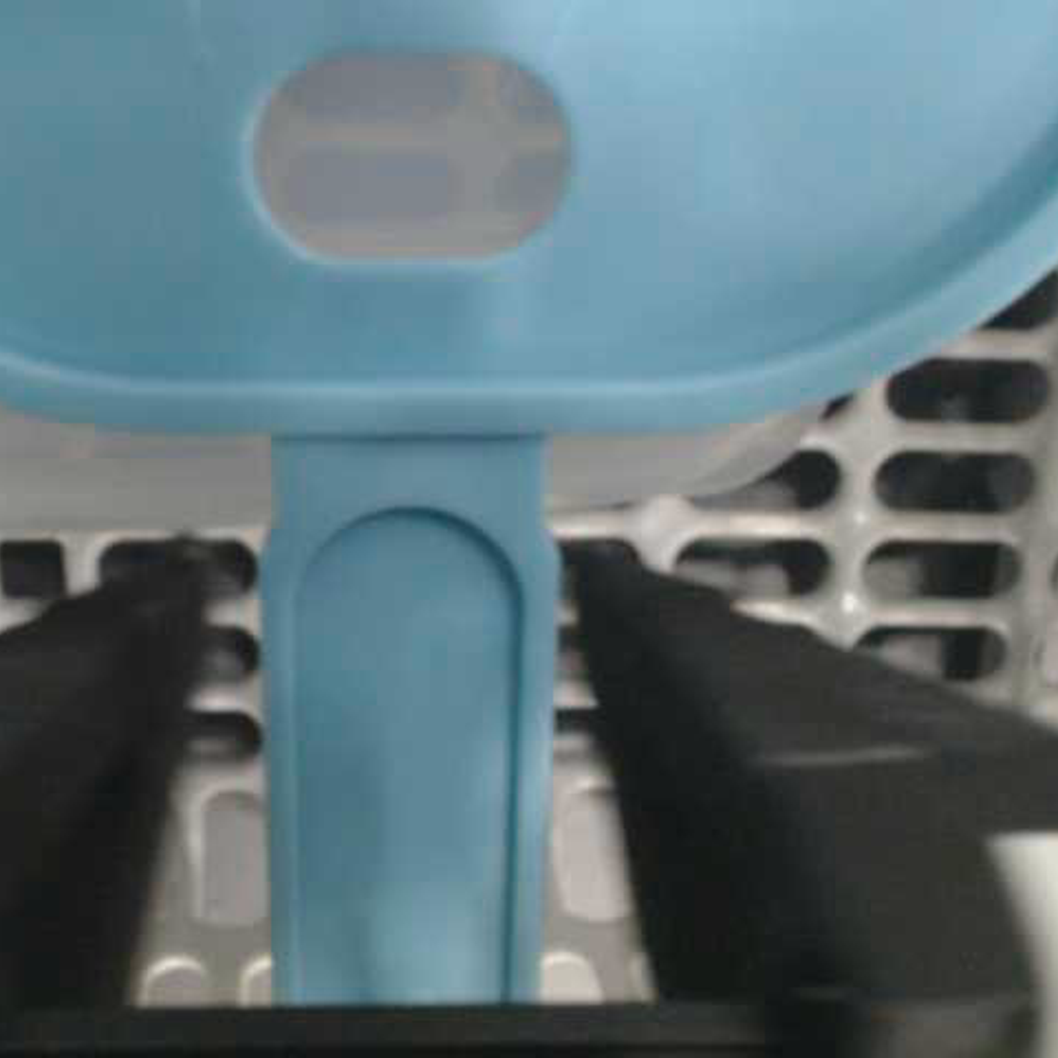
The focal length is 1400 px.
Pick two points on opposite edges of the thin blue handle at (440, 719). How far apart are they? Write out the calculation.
True size ≈ 2.8 cm
Edge pixels: (265, 719), (549, 719)
Size in pixels = 549 - 265 = 284 px
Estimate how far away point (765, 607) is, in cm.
21.3
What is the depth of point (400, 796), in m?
0.126
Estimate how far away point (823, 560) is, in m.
0.211
